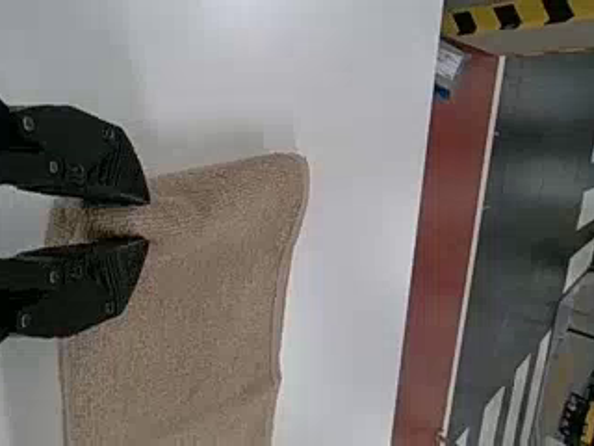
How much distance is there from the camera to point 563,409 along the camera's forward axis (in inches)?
304.46

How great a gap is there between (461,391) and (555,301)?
3200mm

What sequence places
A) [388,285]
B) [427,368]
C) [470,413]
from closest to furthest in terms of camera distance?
[388,285], [427,368], [470,413]

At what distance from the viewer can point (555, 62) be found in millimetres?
3496

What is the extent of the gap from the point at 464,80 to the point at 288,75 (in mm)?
2338

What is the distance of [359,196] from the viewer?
0.40 meters

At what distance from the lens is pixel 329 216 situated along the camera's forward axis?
376 millimetres

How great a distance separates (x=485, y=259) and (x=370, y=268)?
3.08 m

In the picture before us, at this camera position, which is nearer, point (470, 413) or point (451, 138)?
point (451, 138)

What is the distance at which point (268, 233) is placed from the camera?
0.32 meters

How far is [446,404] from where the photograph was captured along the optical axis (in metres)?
3.20

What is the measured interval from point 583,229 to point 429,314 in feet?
16.10

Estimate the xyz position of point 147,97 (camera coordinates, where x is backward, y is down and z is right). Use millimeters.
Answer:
(-235, -74, -89)

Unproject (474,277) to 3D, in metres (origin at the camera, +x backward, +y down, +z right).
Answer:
(-3.083, 0.416, 1.342)

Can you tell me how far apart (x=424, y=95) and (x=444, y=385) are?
3.12 meters

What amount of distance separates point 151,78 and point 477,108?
104.66 inches

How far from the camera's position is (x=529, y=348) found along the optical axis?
200.23 inches

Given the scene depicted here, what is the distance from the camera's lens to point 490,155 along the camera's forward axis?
2.83m

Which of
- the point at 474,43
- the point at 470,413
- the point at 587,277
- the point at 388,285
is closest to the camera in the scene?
the point at 388,285

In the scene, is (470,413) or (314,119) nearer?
(314,119)

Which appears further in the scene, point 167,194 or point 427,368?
point 427,368

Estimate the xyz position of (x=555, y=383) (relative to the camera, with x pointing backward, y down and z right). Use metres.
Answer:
(-6.636, 2.621, 4.217)

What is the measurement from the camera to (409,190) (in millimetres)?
466
